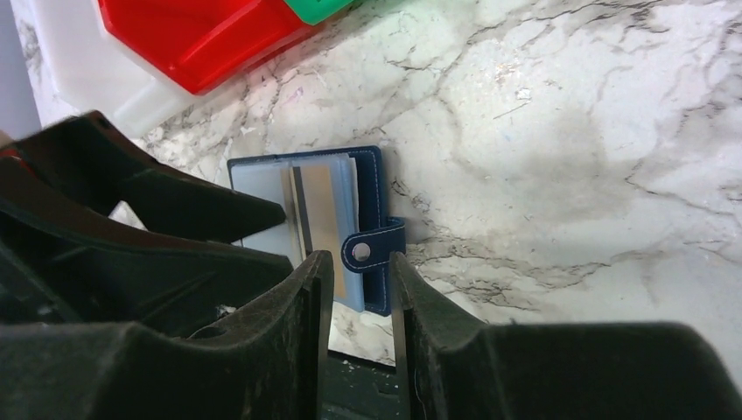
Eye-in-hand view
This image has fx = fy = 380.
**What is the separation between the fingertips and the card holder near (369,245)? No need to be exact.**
about 60 millimeters

